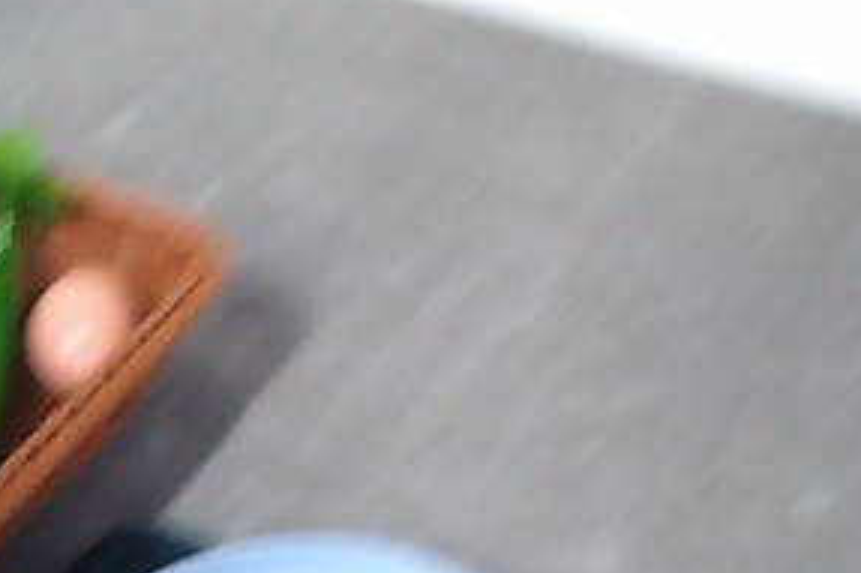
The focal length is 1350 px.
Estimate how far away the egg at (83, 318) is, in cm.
55.5
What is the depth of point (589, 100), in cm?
75.0
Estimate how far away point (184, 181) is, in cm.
69.6
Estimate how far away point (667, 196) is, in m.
0.69
